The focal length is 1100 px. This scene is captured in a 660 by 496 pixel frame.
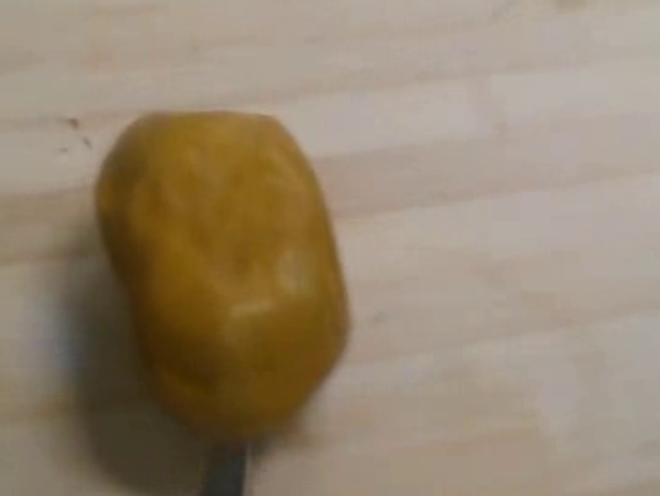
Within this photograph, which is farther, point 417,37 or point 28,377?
point 417,37

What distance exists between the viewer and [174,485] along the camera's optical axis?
27.3 centimetres

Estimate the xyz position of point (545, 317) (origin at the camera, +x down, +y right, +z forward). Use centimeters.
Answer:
(2.0, 6.2, 31.9)

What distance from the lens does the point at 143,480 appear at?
0.895 feet

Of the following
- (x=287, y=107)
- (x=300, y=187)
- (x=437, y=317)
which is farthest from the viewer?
(x=287, y=107)

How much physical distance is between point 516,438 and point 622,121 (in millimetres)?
124

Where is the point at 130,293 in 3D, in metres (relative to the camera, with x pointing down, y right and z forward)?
(0.011, -0.048, 0.262)

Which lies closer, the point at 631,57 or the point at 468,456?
the point at 468,456

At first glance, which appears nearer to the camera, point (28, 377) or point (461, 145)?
point (28, 377)

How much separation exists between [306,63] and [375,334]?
0.333ft

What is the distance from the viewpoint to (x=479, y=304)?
0.318 metres

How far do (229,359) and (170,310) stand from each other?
0.018 m

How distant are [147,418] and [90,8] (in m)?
0.147

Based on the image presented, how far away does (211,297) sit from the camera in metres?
0.252

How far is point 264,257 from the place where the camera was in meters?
0.262

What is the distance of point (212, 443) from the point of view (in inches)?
10.58

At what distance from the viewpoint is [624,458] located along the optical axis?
297 millimetres

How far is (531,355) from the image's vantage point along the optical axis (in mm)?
311

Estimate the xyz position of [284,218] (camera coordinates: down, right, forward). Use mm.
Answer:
(-7, -11, 271)

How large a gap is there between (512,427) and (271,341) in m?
0.080

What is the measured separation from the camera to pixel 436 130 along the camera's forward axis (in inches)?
13.86

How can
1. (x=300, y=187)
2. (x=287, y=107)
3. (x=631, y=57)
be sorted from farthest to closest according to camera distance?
(x=631, y=57), (x=287, y=107), (x=300, y=187)
